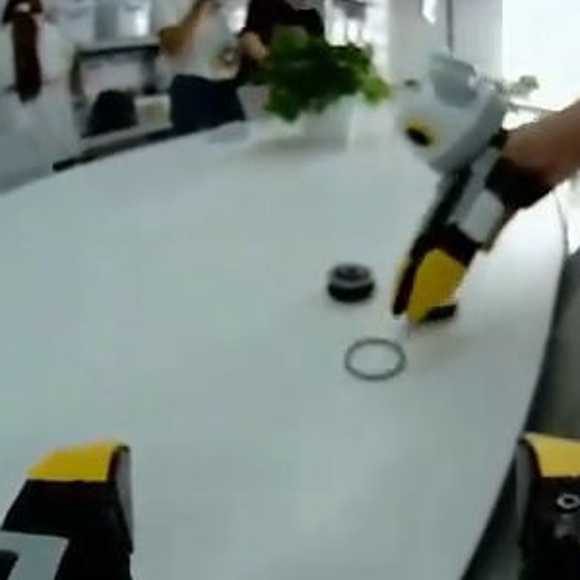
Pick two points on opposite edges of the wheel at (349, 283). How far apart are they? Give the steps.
Real span ≈ 4.2 cm
Endpoints: (326, 283), (375, 283)
Span in the image = 375 - 326 = 49 px
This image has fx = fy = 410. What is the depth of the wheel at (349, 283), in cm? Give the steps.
Depth = focal length * real span / span in the image = 410 * 4.2 / 49 = 35.1 cm
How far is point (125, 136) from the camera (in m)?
2.178
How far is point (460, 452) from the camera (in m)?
0.209
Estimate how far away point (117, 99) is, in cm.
209.8
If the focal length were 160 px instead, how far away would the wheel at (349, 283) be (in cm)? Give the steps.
Depth = focal length * real span / span in the image = 160 * 4.2 / 49 = 13.7 cm
